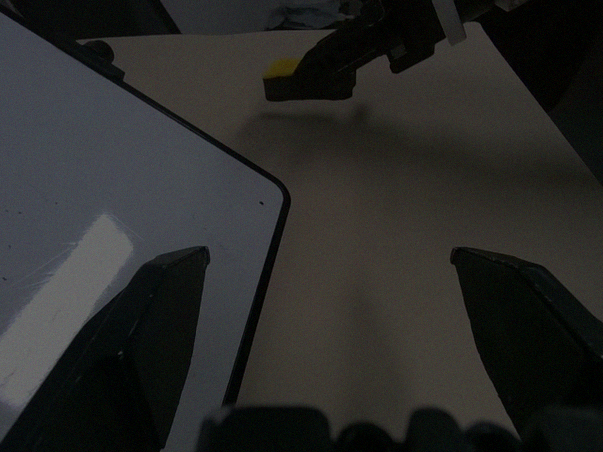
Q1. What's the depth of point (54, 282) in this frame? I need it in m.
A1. About 0.107 meters from the camera.

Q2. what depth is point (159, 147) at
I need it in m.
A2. It's about 0.140 meters away.

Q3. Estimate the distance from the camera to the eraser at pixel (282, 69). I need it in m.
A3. Maybe 0.267 meters.

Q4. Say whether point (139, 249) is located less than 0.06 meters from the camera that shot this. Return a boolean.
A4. False

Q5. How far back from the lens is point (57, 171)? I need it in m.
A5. Estimated at 0.117 meters.

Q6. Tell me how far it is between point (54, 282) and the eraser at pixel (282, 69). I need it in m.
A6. Somewhere around 0.215 meters.

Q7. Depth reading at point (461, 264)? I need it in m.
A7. 0.100 meters, roughly.

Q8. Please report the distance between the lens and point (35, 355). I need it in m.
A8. Estimated at 0.098 meters.

